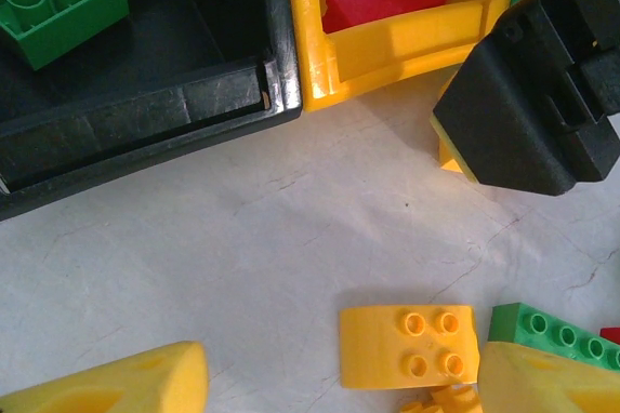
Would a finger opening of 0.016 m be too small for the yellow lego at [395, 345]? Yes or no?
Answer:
yes
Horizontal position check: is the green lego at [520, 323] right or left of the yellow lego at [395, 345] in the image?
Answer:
right
